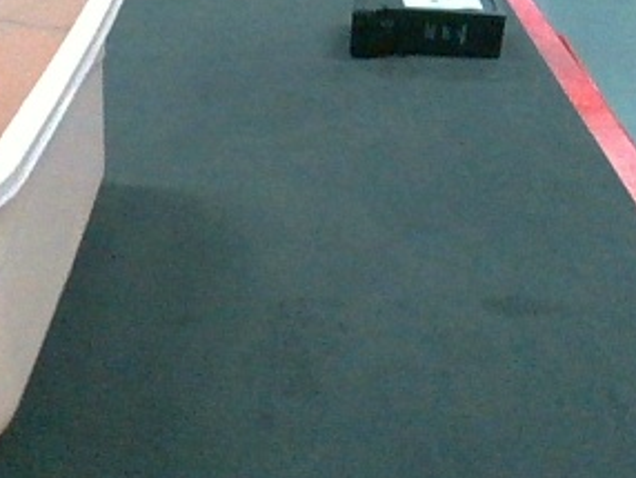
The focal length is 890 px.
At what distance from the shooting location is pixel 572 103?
757 millimetres

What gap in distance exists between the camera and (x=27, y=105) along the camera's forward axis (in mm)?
337

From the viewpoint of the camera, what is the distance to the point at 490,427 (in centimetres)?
41.9

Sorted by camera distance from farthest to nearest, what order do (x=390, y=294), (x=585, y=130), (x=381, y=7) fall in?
(x=381, y=7)
(x=585, y=130)
(x=390, y=294)

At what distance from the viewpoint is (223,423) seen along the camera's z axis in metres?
0.409

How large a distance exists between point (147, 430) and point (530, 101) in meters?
0.481

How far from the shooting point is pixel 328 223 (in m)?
0.569

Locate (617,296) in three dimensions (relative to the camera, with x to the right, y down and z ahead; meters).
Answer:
(0.165, 0.032, 0.514)

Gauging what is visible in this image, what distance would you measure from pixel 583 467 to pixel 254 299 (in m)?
0.188

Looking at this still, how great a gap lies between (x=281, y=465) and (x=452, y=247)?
0.685 ft

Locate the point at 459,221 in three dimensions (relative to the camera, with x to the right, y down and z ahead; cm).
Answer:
(8.8, -1.1, 57.8)

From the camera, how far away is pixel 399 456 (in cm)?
40.0

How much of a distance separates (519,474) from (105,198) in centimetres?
31.6

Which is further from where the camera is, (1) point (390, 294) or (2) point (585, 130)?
(2) point (585, 130)

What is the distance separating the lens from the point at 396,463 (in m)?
0.396

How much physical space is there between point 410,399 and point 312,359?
0.054 m

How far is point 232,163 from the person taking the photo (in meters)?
0.635

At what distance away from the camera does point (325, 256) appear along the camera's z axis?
1.753 feet

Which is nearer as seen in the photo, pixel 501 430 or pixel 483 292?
pixel 501 430

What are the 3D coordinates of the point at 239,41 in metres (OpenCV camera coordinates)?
(-0.077, -0.191, 0.855)

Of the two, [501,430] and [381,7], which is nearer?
[501,430]

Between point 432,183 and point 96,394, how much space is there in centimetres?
29.7

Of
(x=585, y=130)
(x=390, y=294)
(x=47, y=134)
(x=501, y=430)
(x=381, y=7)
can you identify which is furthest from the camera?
(x=381, y=7)
